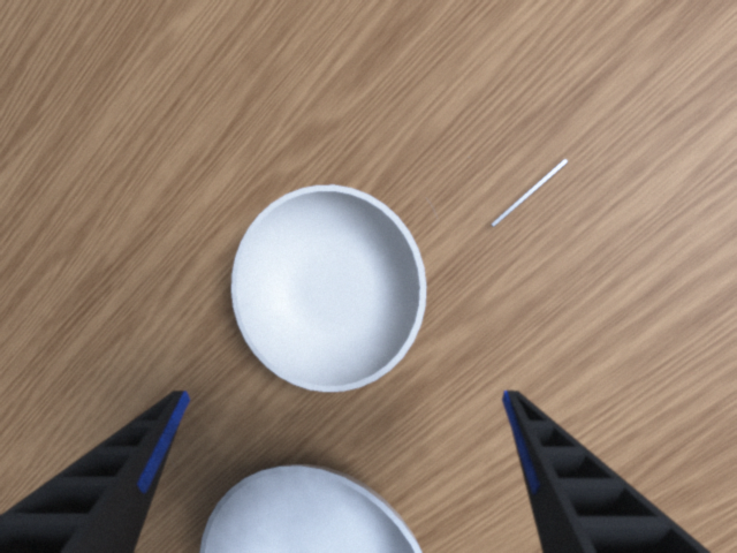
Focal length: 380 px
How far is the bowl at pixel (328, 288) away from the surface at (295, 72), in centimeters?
Around 13.2 cm.
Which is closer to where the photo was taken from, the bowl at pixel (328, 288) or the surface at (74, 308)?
The bowl at pixel (328, 288).
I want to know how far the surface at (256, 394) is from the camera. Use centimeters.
Close to 24.1 cm.
